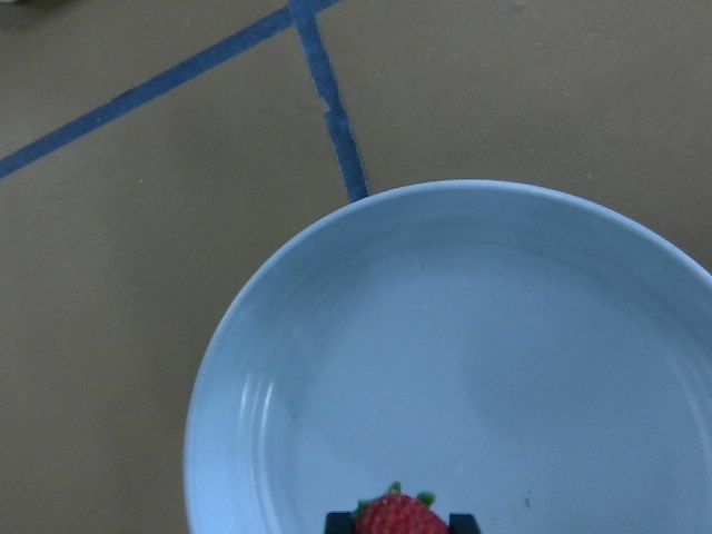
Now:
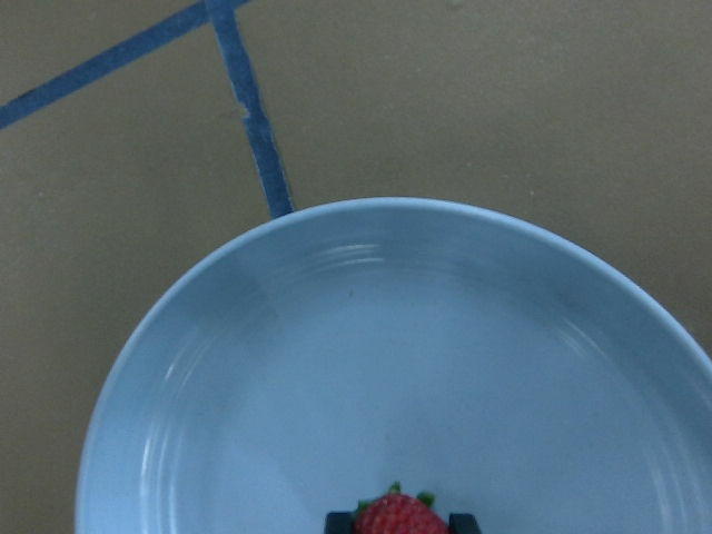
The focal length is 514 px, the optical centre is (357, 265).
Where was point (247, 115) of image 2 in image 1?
[327, 108]
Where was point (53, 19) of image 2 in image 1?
[151, 25]
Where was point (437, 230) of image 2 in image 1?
[504, 209]
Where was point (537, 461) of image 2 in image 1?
[592, 415]
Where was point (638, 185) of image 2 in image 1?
[688, 168]
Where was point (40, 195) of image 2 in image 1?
[141, 181]
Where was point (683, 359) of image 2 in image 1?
out of view
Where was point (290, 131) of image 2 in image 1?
[366, 123]
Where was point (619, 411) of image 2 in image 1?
[668, 370]
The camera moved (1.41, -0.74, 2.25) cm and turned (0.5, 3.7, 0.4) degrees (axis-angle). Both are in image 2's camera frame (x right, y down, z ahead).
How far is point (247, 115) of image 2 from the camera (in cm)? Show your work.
Same point in image 1: (327, 108)
Lens distortion: small
Without the rotation = (327, 108) rotated by (-0.5, -3.7, -0.4) degrees = (293, 112)
Parallax in x = 293 − 247 = 46 px
Pixels from centre = 293 − 357 = -64 px
Depth = (focal length × move right − pixels from centre × move ahead) / parallax = (514 × 1.41 − (-64) × 2.25) / 46 = (724.74 − (-144)) / 46 = 868.74 / 46 = 18.9 cm
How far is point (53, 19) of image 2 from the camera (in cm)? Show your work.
Same point in image 1: (151, 25)
Lens distortion: small
Without the rotation = (151, 25) rotated by (-0.5, -3.7, -0.4) degrees = (111, 25)
Parallax in x = 111 − 53 = 58 px
Pixels from centre = 111 − 357 = -246 px
Depth = (focal length × move right − pixels from centre × move ahead) / parallax = (514 × 1.41 − (-246) × 2.25) / 58 = (724.74 − (-553.5)) / 58 = 1278.24 / 58 = 22.0 cm
